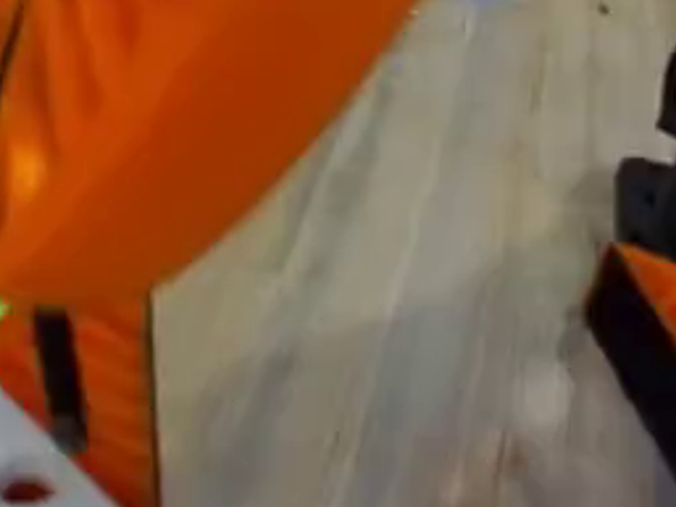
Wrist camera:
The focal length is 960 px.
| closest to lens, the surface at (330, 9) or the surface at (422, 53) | the surface at (330, 9) |
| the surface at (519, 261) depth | 51 cm |
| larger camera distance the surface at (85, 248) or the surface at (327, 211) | the surface at (327, 211) |
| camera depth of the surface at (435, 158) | 57 cm |
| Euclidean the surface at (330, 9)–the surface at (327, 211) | 41 cm |
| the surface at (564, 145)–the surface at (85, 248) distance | 53 cm |
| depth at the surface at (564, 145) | 61 cm |
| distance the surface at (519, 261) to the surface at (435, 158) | 9 cm |
